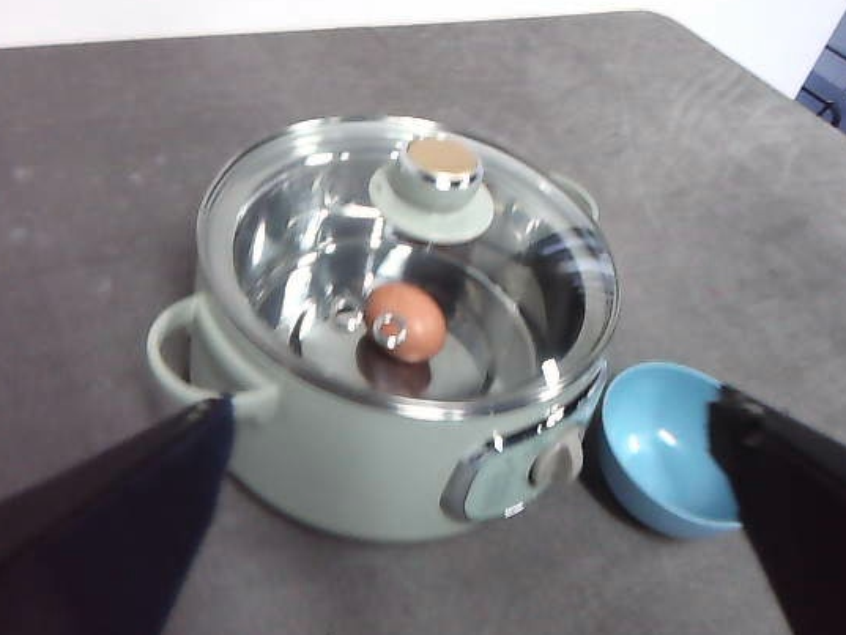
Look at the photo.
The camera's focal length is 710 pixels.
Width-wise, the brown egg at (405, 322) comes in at 5.5cm.
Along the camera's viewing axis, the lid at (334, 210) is 45.8cm out.
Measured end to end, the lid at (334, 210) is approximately 23.7cm.
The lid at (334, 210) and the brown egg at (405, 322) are 8.7cm apart.
